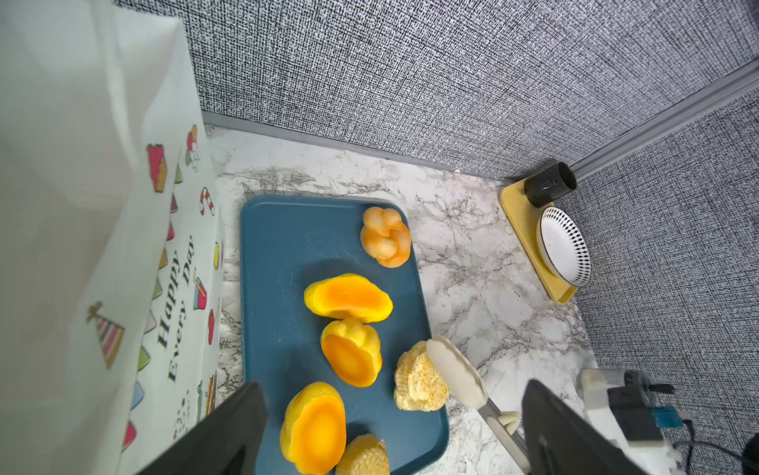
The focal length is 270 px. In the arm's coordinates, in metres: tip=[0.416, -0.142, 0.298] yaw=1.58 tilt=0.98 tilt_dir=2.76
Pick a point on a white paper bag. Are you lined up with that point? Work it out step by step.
White paper bag: pixel (112, 244)
Spot straight below the gripper: (271, 373)
Offset right in the image ~ -0.094 m
Offset up in the image ~ 0.045 m
Image right, in the arm's axes = (cos(yaw), sin(yaw)) = (cos(1.58), sin(1.58)) = (-0.009, 1.000)
Image up, in the arm's axes = (-sin(yaw), cos(yaw)) = (-1.000, -0.009)
Move = offset right * image right + offset up * image up = -0.094 * (-0.009, 1.000) + 0.045 * (-1.000, -0.009) = (-0.044, -0.094) m
New position = tip + move = (0.416, -0.142) + (-0.044, -0.094) = (0.372, -0.236) m
Distance to move = sqrt((-0.044)**2 + (-0.094)**2) = 0.104 m
Lined up (within 0.02 m)? 0.104 >= 0.02, so no
